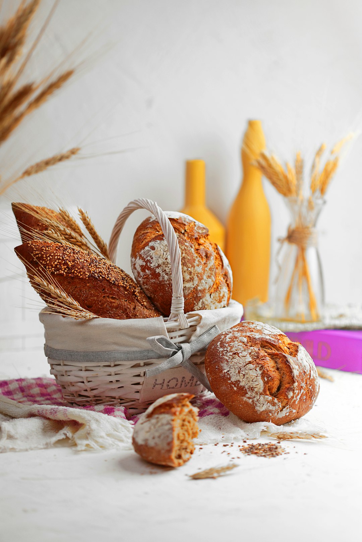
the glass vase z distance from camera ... 4 ft.
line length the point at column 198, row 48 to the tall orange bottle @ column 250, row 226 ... 1 ft.
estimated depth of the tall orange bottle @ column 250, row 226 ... 4 ft.
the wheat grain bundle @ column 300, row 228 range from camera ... 4 ft.
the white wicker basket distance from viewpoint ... 3 ft.
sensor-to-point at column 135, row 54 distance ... 4 ft.
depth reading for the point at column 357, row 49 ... 5 ft.
